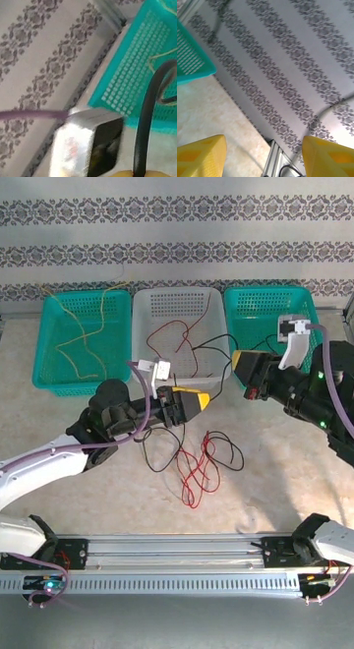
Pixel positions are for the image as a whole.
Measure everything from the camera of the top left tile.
From the spot at pixel column 113, row 151, how far is the spot at pixel column 54, row 89 (millimetres)? Roughly is fine. Answer in a sentence. Answer: The spot at pixel column 113, row 151 and the spot at pixel column 54, row 89 sit about 703 millimeters from each other.
Please compute the straight-line distance between the spot at pixel column 45, row 64 and the spot at pixel column 6, row 55. Report lengths in millimetres. Roughly is fine. Answer in a sentence. Answer: Taking depth into account, the spot at pixel column 45, row 64 and the spot at pixel column 6, row 55 are 110 millimeters apart.
Give me the range from the camera to the spot at pixel column 54, row 89. Report lengths in millimetres. Roughly is fine. Answer in a sentence. Answer: The z-distance from the camera to the spot at pixel column 54, row 89 is 953 millimeters.
